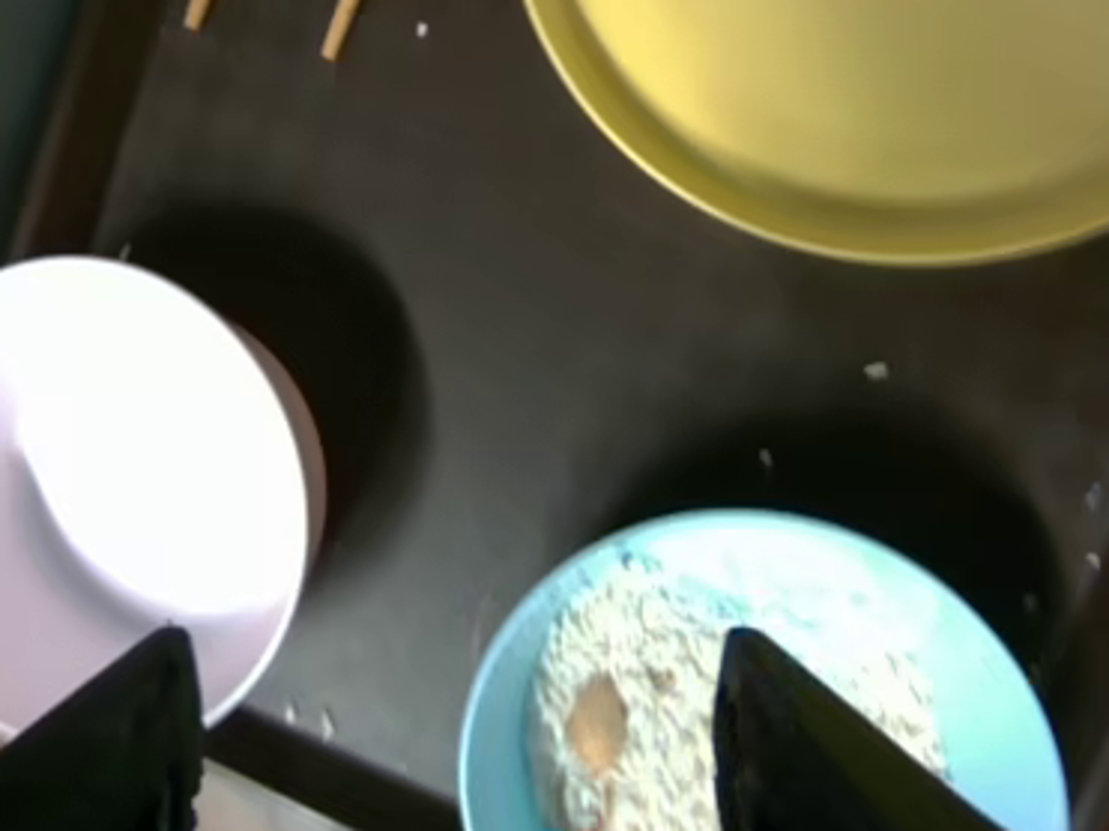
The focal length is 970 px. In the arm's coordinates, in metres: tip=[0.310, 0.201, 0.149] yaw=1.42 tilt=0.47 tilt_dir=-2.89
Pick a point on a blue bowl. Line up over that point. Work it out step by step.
Blue bowl: pixel (763, 557)
Going straight down, the gripper lands at: (569, 495)
Error right in the picture ≈ 0.047 m
Error up in the picture ≈ -0.012 m
Picture right, in the arm's axes = (cos(yaw), sin(yaw)) = (cos(1.42), sin(1.42)) = (0.150, 0.989)
Picture up, in the arm's axes = (-sin(yaw), cos(yaw)) = (-0.989, 0.150)
Move = error right · picture right + error up · picture up = 0.047 · (0.150, 0.989) + (-0.012) · (-0.989, 0.150) = (0.019, 0.045) m
Target = tip + move = (0.310, 0.201) + (0.019, 0.045) = (0.329, 0.246) m
Distance to move = √(0.019² + 0.045²) = 0.049 m
Lined up before the move (within 0.02 m)? 0.049 ≥ 0.02, so no
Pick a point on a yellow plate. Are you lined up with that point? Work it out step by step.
Yellow plate: pixel (928, 37)
Going straight down, the gripper lands at: (569, 495)
Error right in the picture ≈ 0.084 m
Error up in the picture ≈ 0.111 m
Picture right, in the arm's axes = (cos(yaw), sin(yaw)) = (cos(1.42), sin(1.42)) = (0.150, 0.989)
Picture up, in the arm's axes = (-sin(yaw), cos(yaw)) = (-0.989, 0.150)
Move = error right · picture right + error up · picture up = 0.084 · (0.150, 0.989) + 0.111 · (-0.989, 0.150) = (-0.097, 0.100) m
Target = tip + move = (0.310, 0.201) + (-0.097, 0.100) = (0.213, 0.301) m
Distance to move = √((-0.097)² + 0.100²) = 0.139 m
Lined up (within 0.02 m)? 0.139 ≥ 0.02, so no
